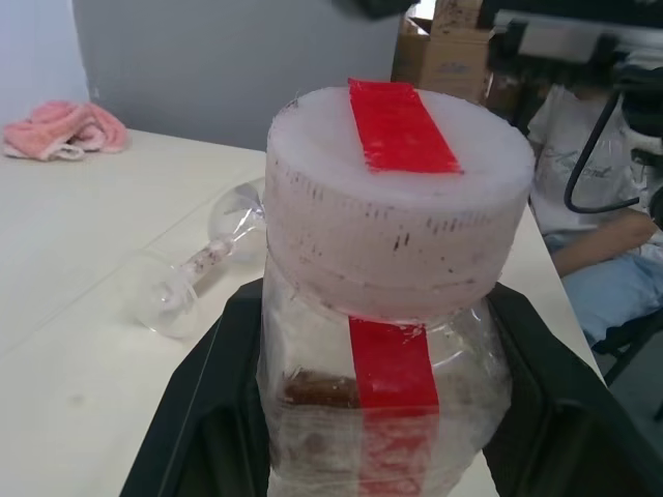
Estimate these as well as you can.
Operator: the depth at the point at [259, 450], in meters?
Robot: 0.06 metres.
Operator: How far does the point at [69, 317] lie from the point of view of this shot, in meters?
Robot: 0.31 metres.
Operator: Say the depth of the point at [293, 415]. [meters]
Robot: 0.06 metres.
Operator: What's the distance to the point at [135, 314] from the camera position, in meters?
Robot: 0.31 metres.
